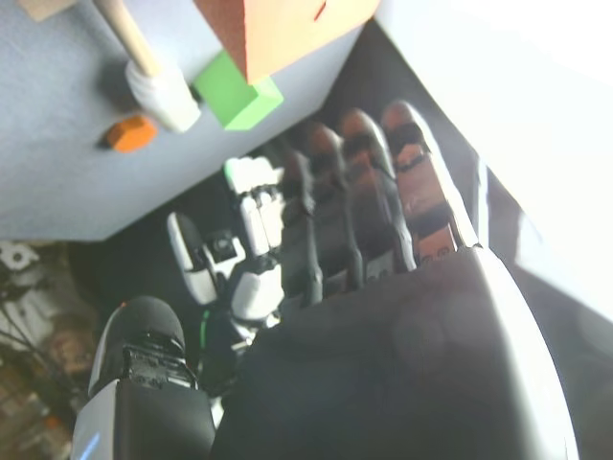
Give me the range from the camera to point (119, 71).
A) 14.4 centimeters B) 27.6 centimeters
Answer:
B)
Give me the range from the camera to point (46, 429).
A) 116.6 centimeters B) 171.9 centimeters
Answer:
B)
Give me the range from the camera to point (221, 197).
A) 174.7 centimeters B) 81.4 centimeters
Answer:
B)
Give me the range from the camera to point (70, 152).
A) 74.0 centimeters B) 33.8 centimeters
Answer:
B)
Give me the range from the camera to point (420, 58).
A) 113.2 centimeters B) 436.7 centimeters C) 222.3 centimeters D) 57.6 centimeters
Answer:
D)
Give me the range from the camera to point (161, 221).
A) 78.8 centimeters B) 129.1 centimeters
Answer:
A)
